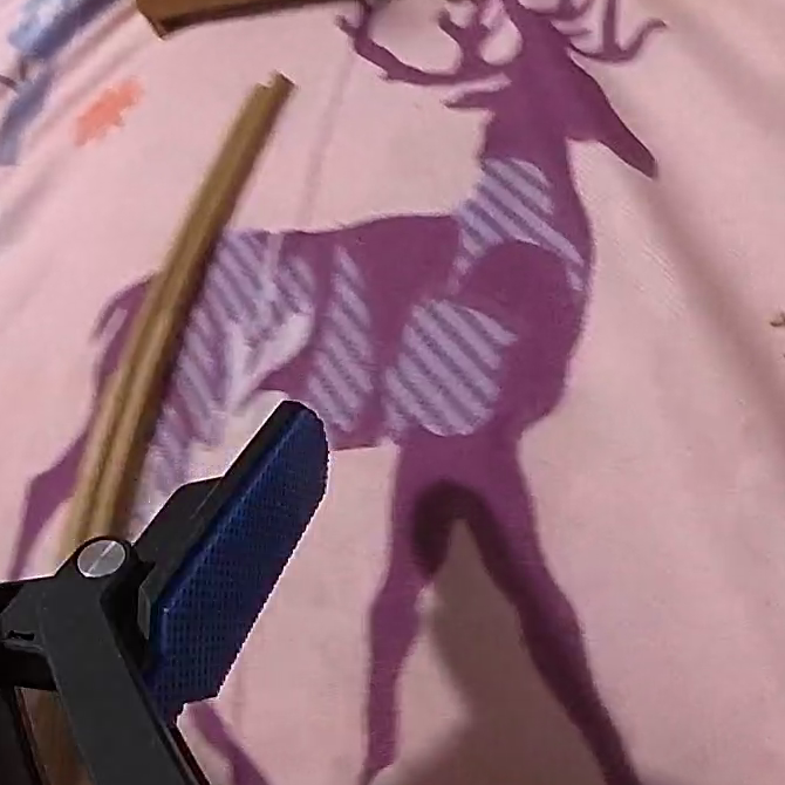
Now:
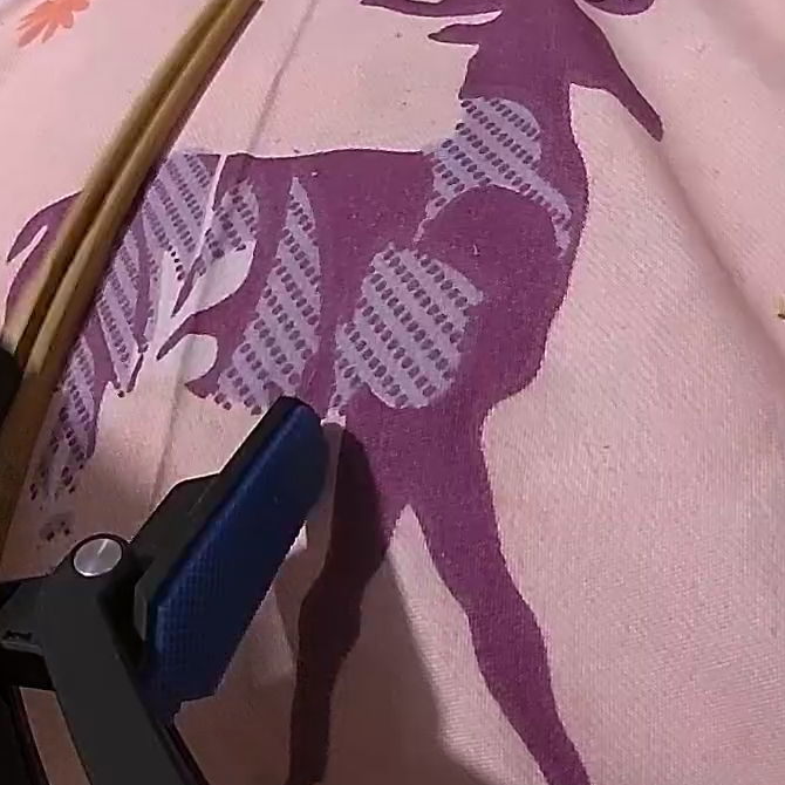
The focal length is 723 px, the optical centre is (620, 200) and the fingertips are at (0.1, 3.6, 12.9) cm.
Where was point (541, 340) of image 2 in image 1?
[564, 370]
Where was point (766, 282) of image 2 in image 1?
[759, 298]
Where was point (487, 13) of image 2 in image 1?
[495, 79]
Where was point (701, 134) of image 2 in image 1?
[693, 169]
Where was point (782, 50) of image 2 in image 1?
[763, 81]
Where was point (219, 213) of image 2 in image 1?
[277, 284]
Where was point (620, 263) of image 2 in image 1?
[626, 297]
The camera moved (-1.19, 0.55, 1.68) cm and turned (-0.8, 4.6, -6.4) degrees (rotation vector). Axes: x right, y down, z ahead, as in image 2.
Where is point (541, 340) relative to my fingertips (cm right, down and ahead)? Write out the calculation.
In image 1: (564, 370)
Lens distortion: small
Without the rotation = (564, 370) rotated by (0.8, -4.6, 6.4) degrees = (487, 351)
Disparity in x = 487 − 541 = -54 px
Pixels from centre = 487 − 620 = -133 px
Depth = (focal length × move right − pixels from centre × move ahead) ÷ disparity = (723 × (-1.19) − (-133) × 1.68) ÷ (-54) = (-860.37 − (-223.44)) ÷ (-54) = -636.93 ÷ (-54) = 11.8 cm
Right of the camera = (x − centre x) × depth ÷ focal length = (541 − 620) × 11.8 ÷ 723 = -1.3 cm
Down from the camera = (y − centre y) × depth ÷ focal length = (340 − 200) × 11.8 ÷ 723 = 2.3 cm
Offset = (right, down, depth) − fingertips = (-1.3, 2.3, 11.8) − (0.1, 3.6, 12.9) = (-1.4, -1.3, -1.1) cm
Would closing now pinch that exact spot? maybe
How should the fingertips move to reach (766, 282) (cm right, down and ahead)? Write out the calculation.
In image 1: (759, 298)
Lens distortion: small
Without the rotation = (759, 298) rotated by (0.8, -4.6, 6.4) degrees = (688, 298)
Disparity in x = 688 − 766 = -78 px
Pixels from centre = 688 − 620 = 68 px
Depth = (focal length × move right − pixels from centre × move ahead) ÷ disparity = (723 × (-1.19) − 68 × 1.68) ÷ (-78) = (-860.37 − 114.24) ÷ (-78) = -974.61 ÷ (-78) = 12.5 cm
Right of the camera = (x − centre x) × depth ÷ focal length = (766 − 620) × 12.5 ÷ 723 = 2.5 cm
Down from the camera = (y − centre y) × depth ÷ focal length = (282 − 200) × 12.5 ÷ 723 = 1.4 cm
Offset = (right, down, depth) − fingertips = (2.5, 1.4, 12.5) − (0.1, 3.6, 12.9) = (2.4, -2.2, -0.4) cm
Would closing now pinch that exact spot? no
